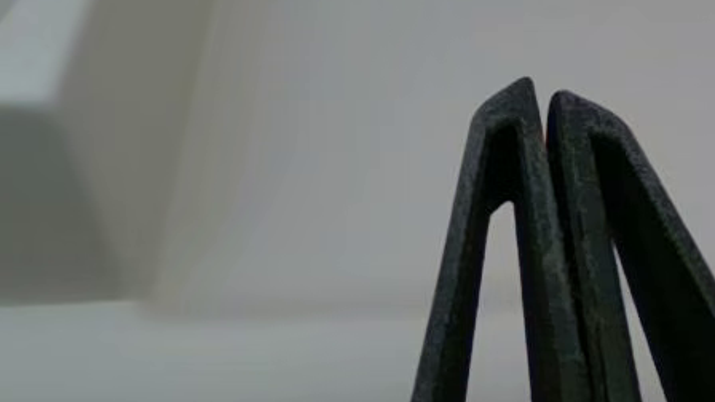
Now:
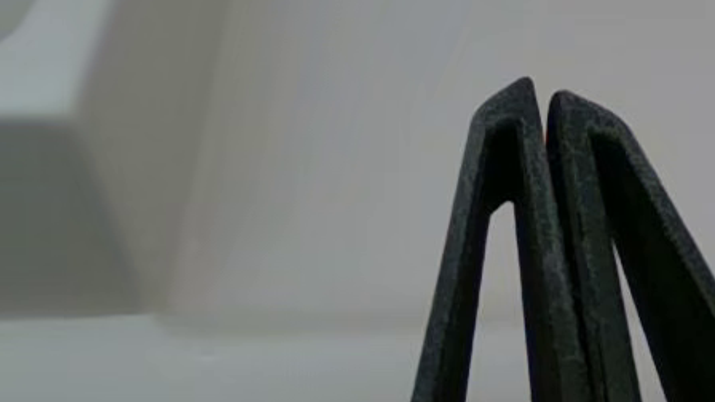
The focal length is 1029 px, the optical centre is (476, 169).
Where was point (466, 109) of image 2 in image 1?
[466, 110]
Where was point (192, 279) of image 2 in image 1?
[180, 271]
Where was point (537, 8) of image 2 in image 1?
[525, 2]
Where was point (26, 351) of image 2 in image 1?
[13, 342]
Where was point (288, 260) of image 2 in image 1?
[276, 252]
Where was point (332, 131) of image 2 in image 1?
[321, 124]
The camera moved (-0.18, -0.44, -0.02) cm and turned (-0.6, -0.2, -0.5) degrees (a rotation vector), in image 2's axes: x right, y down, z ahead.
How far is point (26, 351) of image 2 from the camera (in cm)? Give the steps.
Same point in image 1: (13, 342)
Lens distortion: small
Corrected for the turn = (13, 342) rotated by (0.6, 0.2, 0.5) degrees = (17, 327)
Disparity in y = 327 - 351 = -24 px
Pixels from centre = 327 - 169 = 158 px
Depth = (focal length * move down - pixels from centre * move ahead) / disparity = (1029 * (-0.44) - 158 * (-0.02)) / (-24) = (-452.76 - (-3.16)) / (-24) = -449.6 / (-24) = 18.7 cm
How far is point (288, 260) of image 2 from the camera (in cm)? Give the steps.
Same point in image 1: (276, 252)
Lens distortion: small
Corrected for the turn = (276, 252) rotated by (0.6, 0.2, 0.5) degrees = (279, 239)
Disparity in y = 239 - 260 = -21 px
Pixels from centre = 239 - 169 = 70 px
Depth = (focal length * move down - pixels from centre * move ahead) / disparity = (1029 * (-0.44) - 70 * (-0.02)) / (-21) = (-452.76 - (-1.4)) / (-21) = -451.36 / (-21) = 21.5 cm
